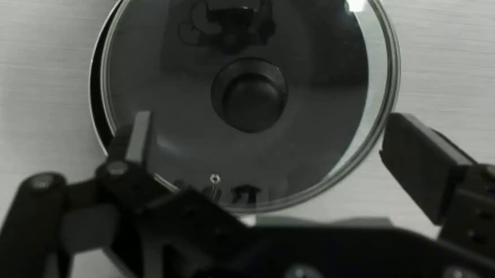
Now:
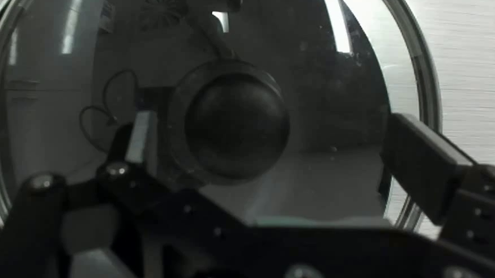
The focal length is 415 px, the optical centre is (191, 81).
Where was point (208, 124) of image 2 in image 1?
[240, 100]
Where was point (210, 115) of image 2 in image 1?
[242, 95]
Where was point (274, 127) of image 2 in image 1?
[280, 106]
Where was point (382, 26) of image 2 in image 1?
[371, 39]
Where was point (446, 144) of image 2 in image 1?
on the gripper
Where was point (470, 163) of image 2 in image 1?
on the gripper
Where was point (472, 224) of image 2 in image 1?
on the gripper
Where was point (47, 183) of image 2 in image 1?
on the gripper
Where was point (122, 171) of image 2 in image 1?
on the gripper
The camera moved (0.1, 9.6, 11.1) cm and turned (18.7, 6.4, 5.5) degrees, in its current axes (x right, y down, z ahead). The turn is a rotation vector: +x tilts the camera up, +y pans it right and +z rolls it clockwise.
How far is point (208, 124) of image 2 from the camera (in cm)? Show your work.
In image 1: (240, 100)
Lens distortion: small
With the camera's turn undone = (240, 100) rotated by (-18.7, -6.4, -5.5) degrees = (203, 239)
Shift in y = 239 - 124 = 115 px
Pixels from centre = 239 - 81 = 158 px
Depth = (focal length * move down - pixels from centre * move ahead) / shift = (415 * 9.6 - 158 * 11.1) / 115 = (3984 - 1753.8) / 115 = 2230.2 / 115 = 19.4 cm
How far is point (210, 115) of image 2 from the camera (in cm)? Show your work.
In image 1: (242, 95)
Lens distortion: small
With the camera's turn undone = (242, 95) rotated by (-18.7, -6.4, -5.5) degrees = (205, 233)
Shift in y = 233 - 115 = 118 px
Pixels from centre = 233 - 81 = 152 px
Depth = (focal length * move down - pixels from centre * move ahead) / shift = (415 * 9.6 - 152 * 11.1) / 118 = (3984 - 1687.2) / 118 = 2296.8 / 118 = 19.5 cm
